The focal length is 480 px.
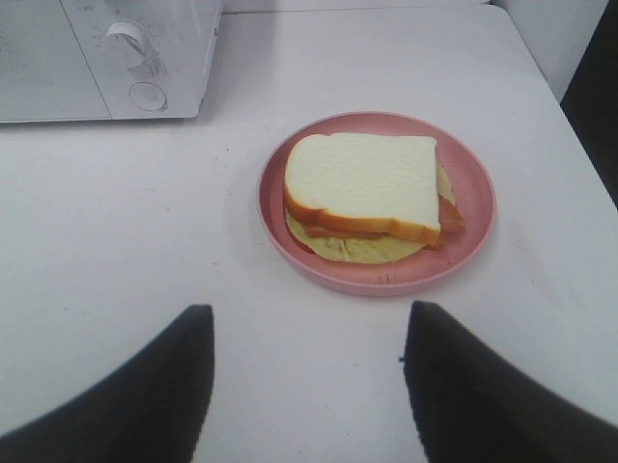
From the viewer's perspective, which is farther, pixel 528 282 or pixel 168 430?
pixel 528 282

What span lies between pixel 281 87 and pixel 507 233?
1.012 ft

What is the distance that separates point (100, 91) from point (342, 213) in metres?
0.29

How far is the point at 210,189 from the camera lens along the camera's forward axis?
48.0 cm

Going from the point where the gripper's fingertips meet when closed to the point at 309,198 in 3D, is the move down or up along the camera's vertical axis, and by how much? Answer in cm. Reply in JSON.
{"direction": "up", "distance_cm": 4.4}

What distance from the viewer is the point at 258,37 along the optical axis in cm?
65.2

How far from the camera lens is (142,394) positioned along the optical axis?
7.7cm

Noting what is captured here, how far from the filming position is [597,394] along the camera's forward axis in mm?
346

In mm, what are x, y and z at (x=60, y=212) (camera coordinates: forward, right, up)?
(468, -239, 1)

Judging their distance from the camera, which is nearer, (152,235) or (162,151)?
(152,235)

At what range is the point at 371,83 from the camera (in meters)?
0.58

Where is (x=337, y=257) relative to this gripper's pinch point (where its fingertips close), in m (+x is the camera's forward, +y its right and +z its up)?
(0.281, 0.024, -0.005)

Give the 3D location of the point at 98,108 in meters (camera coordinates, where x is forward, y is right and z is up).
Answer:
(0.510, -0.221, 0.111)

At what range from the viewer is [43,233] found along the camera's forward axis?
0.45 meters

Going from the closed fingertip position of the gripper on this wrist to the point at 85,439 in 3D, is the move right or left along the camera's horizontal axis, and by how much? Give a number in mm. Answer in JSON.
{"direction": "left", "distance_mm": 30}

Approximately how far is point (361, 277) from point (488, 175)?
0.15 metres

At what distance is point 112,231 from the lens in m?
0.45

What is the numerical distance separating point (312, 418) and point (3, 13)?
16.84 inches

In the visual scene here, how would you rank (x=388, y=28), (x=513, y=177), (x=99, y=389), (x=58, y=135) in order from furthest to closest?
(x=388, y=28) → (x=58, y=135) → (x=513, y=177) → (x=99, y=389)

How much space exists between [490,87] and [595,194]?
18.0cm

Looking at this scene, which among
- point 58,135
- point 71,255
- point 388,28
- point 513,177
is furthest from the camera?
point 388,28

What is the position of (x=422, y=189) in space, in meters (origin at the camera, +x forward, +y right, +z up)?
(0.401, 0.094, 0.020)

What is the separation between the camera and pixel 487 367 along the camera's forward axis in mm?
87

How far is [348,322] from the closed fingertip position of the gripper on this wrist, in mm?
273

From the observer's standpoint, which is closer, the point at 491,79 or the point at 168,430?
the point at 168,430

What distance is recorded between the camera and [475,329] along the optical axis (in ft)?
1.25

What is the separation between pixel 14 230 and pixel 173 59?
219 millimetres
